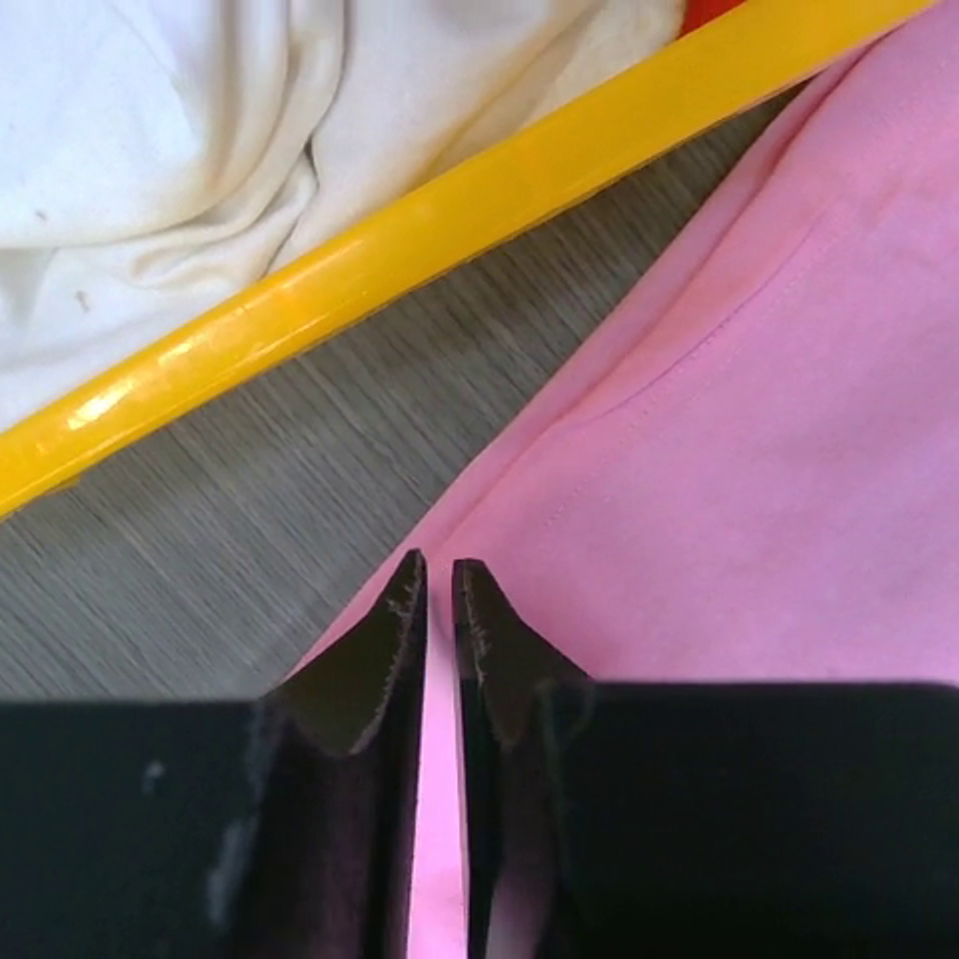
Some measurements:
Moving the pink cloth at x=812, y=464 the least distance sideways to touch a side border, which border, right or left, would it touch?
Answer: Right.
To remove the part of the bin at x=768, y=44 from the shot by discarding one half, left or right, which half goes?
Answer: Right.
